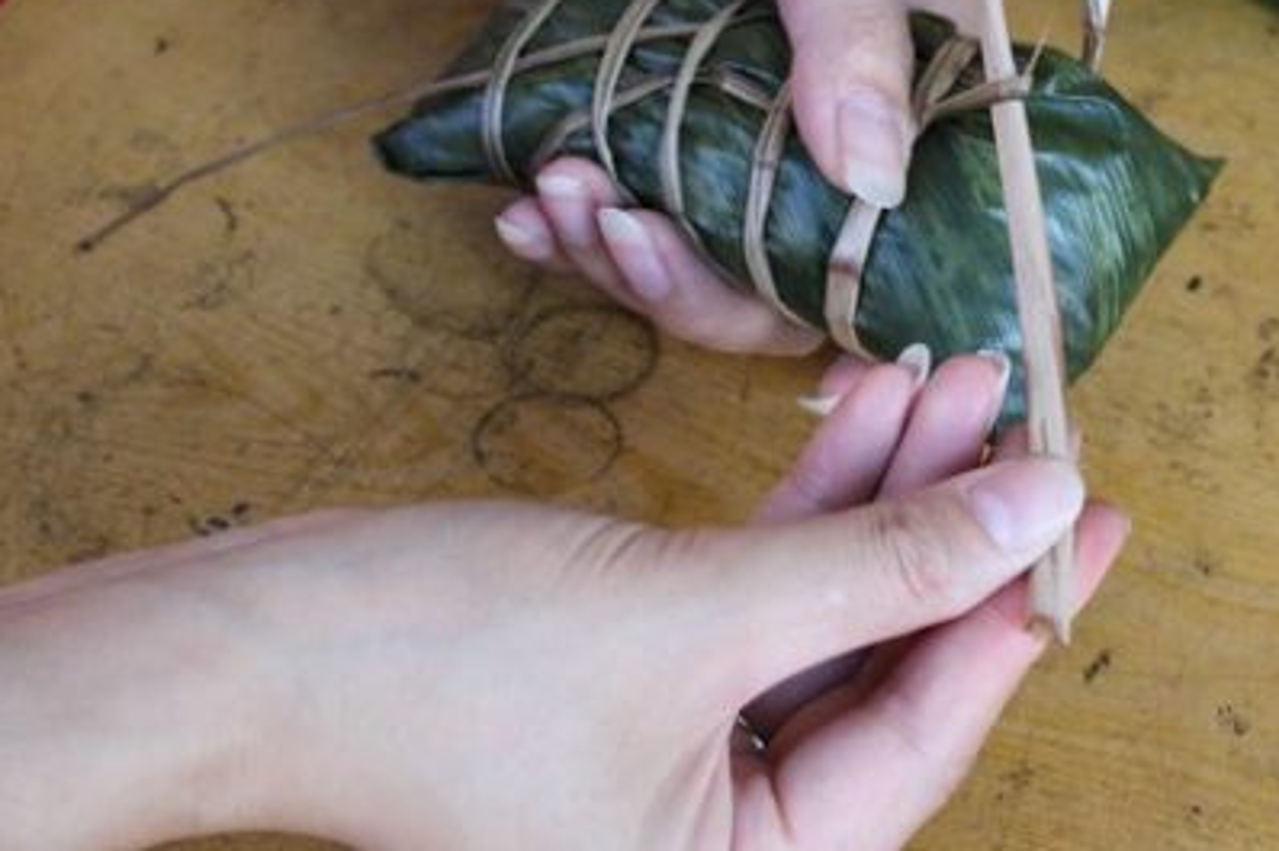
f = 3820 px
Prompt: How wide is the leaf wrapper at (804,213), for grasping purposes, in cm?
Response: 6.5

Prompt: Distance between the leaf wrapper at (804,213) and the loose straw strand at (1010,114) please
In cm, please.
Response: 7.0

